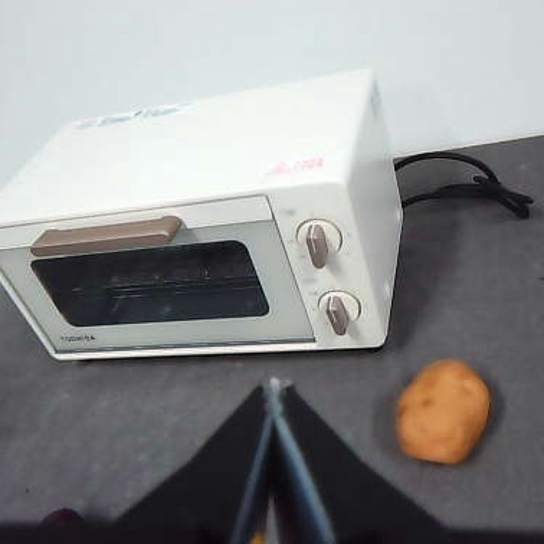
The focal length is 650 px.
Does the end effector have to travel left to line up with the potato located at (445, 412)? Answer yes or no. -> no
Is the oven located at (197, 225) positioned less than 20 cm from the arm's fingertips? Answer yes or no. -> no
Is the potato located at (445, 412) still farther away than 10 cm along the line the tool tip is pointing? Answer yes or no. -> yes
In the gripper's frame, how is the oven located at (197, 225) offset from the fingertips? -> 6.6 cm left; 8.3 cm down; 39.7 cm forward
